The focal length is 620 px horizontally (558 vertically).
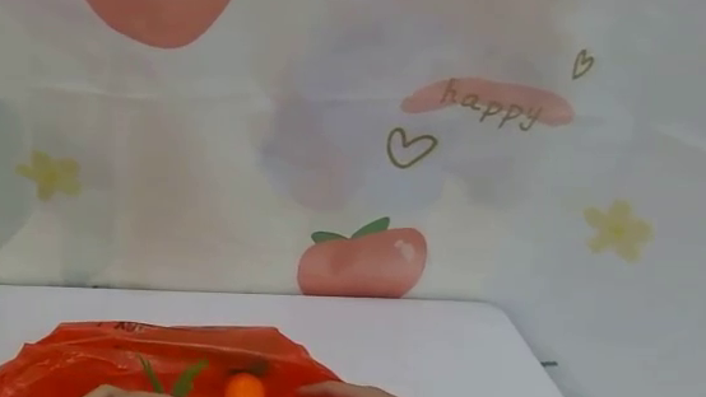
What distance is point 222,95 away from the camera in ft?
1.931

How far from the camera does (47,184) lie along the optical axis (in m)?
0.587

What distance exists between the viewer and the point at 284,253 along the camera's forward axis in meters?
0.738

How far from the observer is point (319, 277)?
0.783 m

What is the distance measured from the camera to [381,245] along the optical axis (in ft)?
2.552

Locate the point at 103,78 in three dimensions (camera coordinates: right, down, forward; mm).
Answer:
(-218, -124, 531)

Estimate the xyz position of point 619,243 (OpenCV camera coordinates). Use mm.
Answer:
(254, 53, 745)

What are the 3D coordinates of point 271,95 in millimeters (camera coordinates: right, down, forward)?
(-76, -112, 612)

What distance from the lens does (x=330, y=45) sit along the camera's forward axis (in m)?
0.606

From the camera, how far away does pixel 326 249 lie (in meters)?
0.758

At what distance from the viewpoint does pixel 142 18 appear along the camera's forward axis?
1.666 feet

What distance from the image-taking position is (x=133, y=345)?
1.788ft
